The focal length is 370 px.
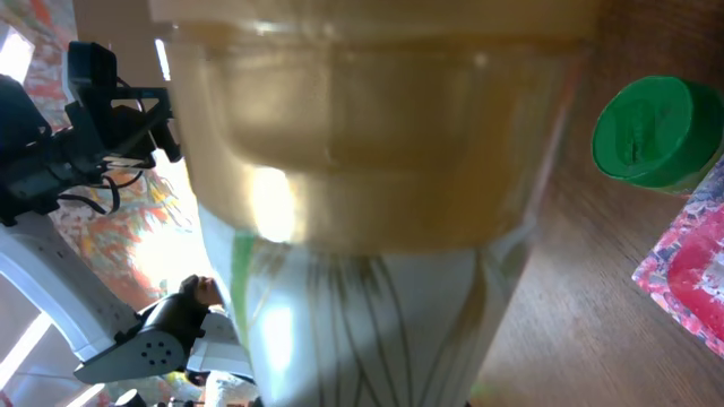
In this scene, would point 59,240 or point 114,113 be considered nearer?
point 114,113

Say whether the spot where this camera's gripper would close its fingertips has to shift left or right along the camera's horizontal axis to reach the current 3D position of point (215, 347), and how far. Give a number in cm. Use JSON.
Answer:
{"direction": "left", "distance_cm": 18.2}

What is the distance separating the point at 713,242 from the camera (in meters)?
0.199

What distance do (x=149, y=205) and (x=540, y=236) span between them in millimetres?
3151

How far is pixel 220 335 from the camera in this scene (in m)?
0.469

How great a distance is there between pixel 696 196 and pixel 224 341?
0.484 metres

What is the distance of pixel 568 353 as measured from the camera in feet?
1.121

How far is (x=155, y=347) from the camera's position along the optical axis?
43.8 centimetres

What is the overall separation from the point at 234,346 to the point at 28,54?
262.7cm

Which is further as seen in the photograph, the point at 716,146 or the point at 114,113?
the point at 114,113

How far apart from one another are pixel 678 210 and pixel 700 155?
0.316 feet

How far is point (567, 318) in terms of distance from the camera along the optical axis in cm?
35.2

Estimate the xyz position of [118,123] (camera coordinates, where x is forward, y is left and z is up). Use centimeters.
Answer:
(37.7, 24.9, 8.1)

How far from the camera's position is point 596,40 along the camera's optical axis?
0.392 meters

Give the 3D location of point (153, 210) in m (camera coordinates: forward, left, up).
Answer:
(2.944, 1.656, -0.070)

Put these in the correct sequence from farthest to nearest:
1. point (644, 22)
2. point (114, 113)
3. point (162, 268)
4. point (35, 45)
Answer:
point (162, 268), point (35, 45), point (114, 113), point (644, 22)

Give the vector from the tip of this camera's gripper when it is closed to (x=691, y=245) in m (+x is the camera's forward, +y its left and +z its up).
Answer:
(0.113, -0.191, 0.010)

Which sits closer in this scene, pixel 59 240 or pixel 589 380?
pixel 589 380

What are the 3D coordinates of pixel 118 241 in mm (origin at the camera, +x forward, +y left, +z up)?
(2972, 1962, -320)

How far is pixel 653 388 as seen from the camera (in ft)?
0.870

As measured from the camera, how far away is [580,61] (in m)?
0.407

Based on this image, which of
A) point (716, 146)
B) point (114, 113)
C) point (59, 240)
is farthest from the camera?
point (59, 240)

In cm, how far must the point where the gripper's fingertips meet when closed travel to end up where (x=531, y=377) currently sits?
36.9

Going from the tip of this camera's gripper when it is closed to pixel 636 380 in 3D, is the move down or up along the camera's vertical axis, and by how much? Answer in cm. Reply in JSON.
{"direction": "down", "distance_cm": 10.2}

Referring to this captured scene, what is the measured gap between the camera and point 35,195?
394 millimetres

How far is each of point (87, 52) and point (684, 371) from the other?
58.3 cm

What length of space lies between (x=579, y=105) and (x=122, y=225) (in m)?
3.359
